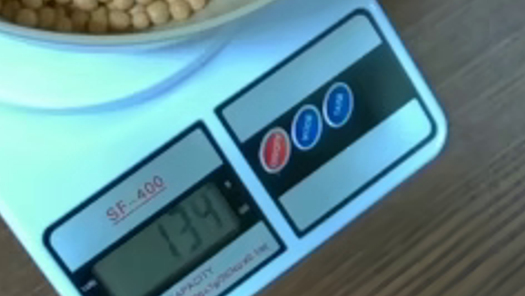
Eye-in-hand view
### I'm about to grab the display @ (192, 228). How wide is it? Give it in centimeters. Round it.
2 centimeters

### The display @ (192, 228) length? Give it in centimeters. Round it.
5 centimeters

